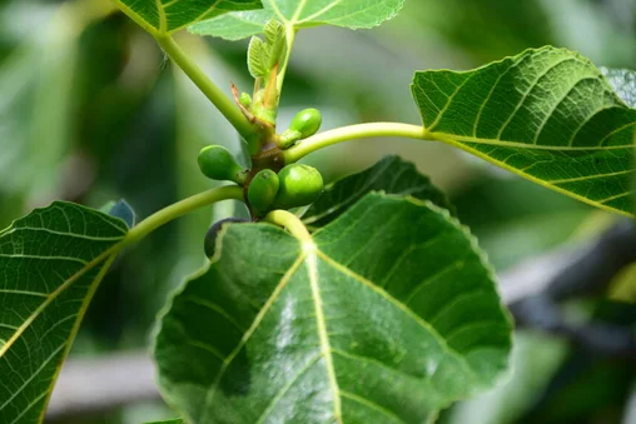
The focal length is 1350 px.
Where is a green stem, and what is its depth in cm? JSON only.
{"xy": [354, 134], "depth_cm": 36.5}
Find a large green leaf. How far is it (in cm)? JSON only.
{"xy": [373, 181], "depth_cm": 41.4}
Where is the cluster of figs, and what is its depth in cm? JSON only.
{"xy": [269, 179], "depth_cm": 35.2}
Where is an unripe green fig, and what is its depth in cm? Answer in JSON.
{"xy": [298, 186], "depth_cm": 35.2}
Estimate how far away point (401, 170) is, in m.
0.419
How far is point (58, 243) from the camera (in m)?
0.358
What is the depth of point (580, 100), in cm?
34.5
